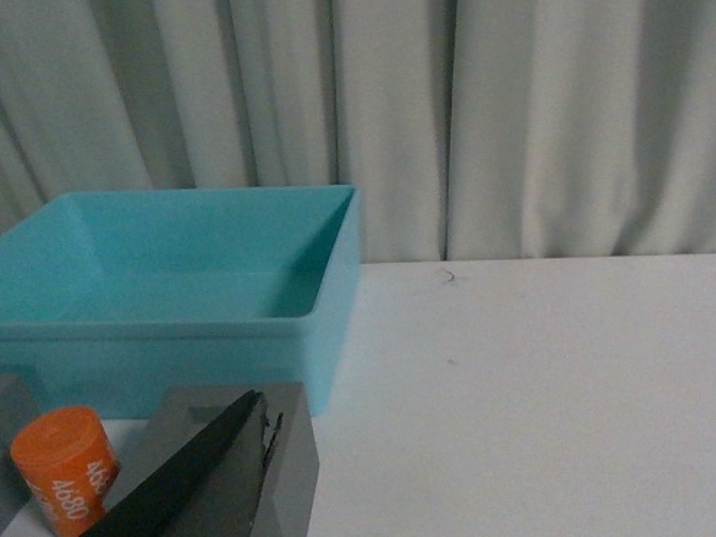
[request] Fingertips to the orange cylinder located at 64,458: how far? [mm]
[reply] About 334 mm.
